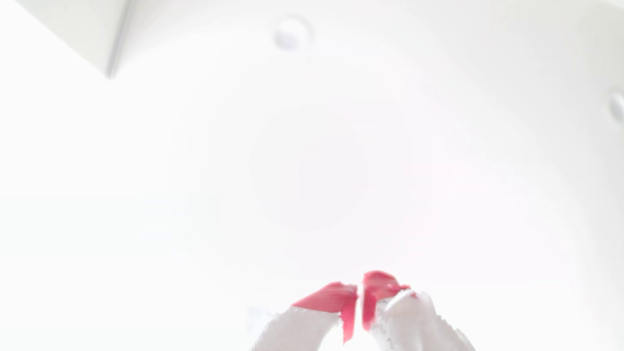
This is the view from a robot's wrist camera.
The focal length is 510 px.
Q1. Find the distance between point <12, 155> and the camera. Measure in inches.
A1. 12

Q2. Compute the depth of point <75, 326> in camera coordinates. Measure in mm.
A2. 308

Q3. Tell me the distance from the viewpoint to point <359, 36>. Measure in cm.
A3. 31

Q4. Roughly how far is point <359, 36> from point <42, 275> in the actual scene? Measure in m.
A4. 0.27

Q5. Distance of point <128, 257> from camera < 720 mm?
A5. Yes

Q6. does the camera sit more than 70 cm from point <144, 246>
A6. No

